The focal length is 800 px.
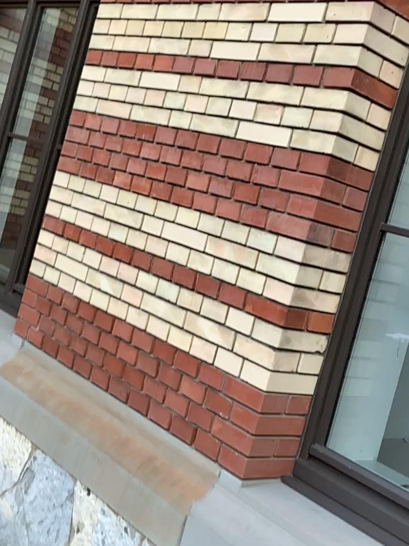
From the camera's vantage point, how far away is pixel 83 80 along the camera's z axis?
11.5 feet

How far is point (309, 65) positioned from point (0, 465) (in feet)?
6.85

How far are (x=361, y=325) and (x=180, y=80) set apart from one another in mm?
1139

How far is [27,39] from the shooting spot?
174 inches

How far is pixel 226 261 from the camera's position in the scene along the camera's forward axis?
9.06 feet

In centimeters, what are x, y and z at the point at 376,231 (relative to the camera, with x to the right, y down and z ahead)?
(56, -14, 261)

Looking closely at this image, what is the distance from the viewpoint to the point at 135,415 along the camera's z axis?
2956 millimetres

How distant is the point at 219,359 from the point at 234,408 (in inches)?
7.0

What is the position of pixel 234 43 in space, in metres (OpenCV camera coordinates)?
(0.11, -0.83, 2.85)

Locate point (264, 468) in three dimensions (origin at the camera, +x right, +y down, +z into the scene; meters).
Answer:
(0.19, 0.61, 2.58)

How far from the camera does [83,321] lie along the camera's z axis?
10.8 feet

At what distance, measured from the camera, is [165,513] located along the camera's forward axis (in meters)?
2.66

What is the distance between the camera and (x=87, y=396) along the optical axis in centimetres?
316

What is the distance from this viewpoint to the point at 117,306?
123 inches

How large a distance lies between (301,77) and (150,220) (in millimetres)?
803

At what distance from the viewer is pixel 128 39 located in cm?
331
